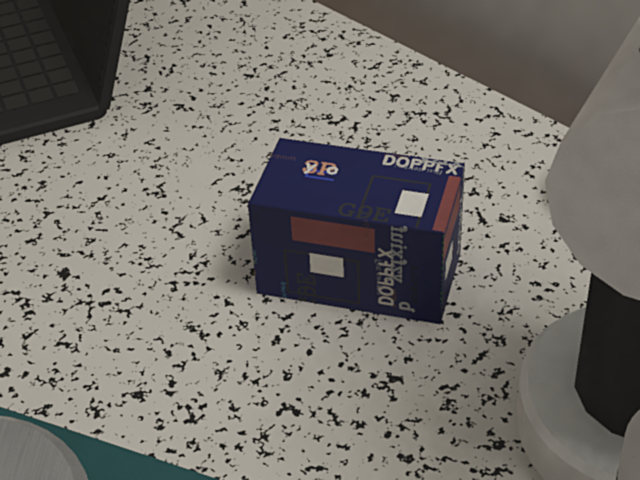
distance from the box at (357, 229) to the surface at (350, 296) is roughly 5.6cm
Of the box at (357, 229) and the surface at (126, 175), the one farther from the camera is the surface at (126, 175).
The surface at (442, 317) has a depth from the camera of 75.1cm.
Measured point to point, the surface at (16, 431) and the surface at (406, 234) are 34.8cm apart.
Between the surface at (16, 431) and the surface at (406, 234), the one that lies farther from the camera is the surface at (406, 234).
